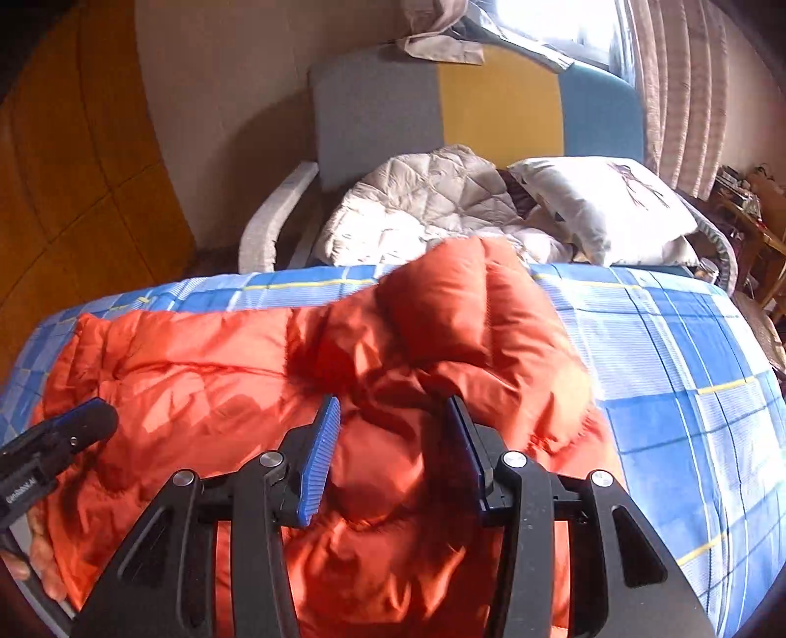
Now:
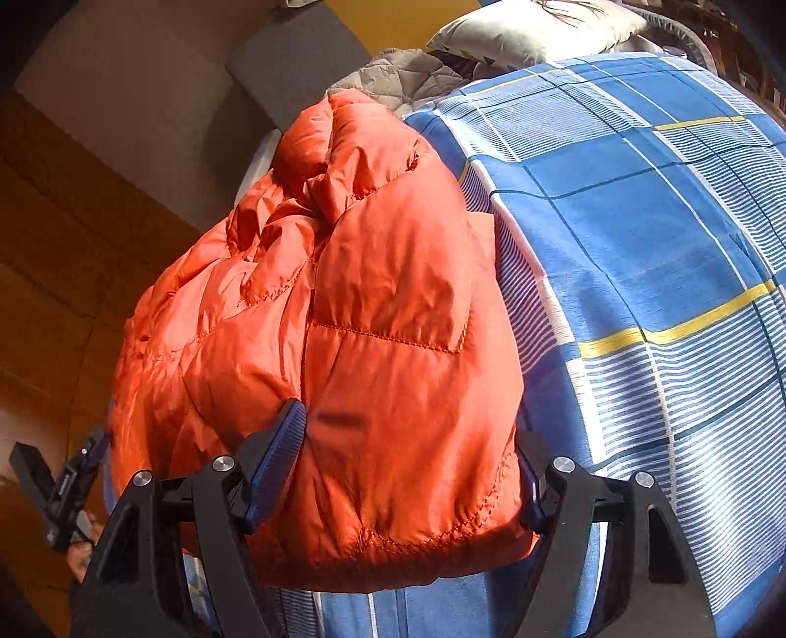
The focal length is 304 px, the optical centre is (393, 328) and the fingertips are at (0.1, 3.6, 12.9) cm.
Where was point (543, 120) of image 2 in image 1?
[625, 354]
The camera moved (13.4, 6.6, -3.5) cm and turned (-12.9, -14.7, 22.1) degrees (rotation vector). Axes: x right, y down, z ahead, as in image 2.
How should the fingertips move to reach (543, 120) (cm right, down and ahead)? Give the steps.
Match in image 1: (625, 354)
Lens distortion: too large to triangulate
Depth by eye: about 19.7 cm
Right of the camera: about 13.2 cm
Down from the camera: about -18.4 cm
From the fingertips = (right, down, depth) - fingertips = (13.2, -18.4, 19.7) - (0.1, 3.6, 12.9) = (13.1, -22.0, 6.8) cm
Is that point where the fingertips would close? no
